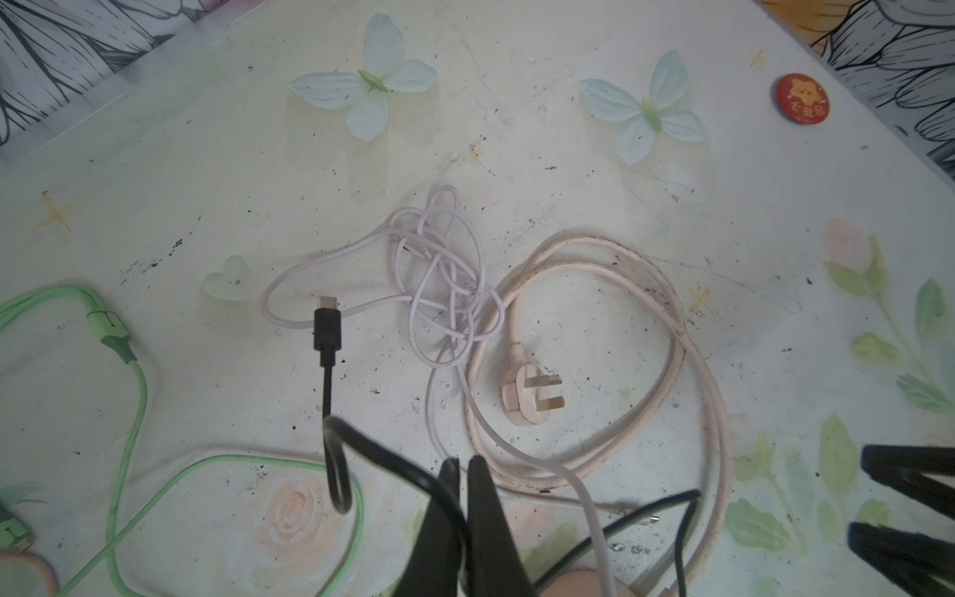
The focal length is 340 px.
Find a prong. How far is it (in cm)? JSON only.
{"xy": [545, 380], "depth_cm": 21.1}
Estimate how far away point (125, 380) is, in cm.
23.0
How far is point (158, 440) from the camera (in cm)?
22.4
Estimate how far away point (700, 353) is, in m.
0.240
